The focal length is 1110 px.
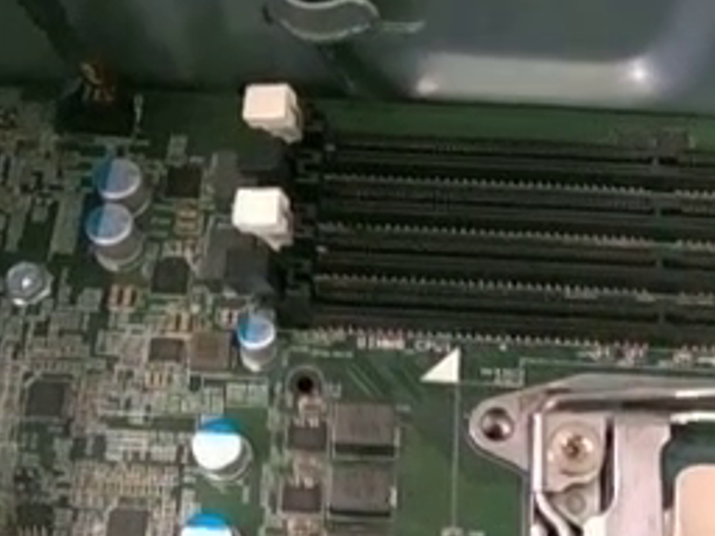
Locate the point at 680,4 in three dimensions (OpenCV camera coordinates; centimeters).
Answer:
(5.4, -4.4, 18.5)

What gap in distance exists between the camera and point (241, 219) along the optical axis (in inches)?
7.08

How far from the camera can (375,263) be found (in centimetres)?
19.2

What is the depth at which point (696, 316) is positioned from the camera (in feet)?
0.61

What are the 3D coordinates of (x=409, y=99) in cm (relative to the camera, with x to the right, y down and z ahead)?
(1.0, -3.1, 21.0)

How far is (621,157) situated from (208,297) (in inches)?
3.05

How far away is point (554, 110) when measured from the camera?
0.21m

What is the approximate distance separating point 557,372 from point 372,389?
31 millimetres

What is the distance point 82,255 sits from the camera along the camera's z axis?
198 millimetres

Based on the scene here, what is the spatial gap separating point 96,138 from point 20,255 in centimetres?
2.6

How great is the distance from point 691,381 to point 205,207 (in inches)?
3.55

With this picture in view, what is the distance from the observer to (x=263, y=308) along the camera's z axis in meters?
0.19

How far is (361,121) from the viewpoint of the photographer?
20.7 centimetres

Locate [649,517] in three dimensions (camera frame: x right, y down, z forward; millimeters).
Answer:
(46, 39, 169)

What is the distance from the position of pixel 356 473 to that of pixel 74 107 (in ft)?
0.29

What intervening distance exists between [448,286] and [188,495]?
2.22 inches

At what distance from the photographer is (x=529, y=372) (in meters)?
0.19

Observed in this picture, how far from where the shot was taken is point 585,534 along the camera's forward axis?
0.557 feet
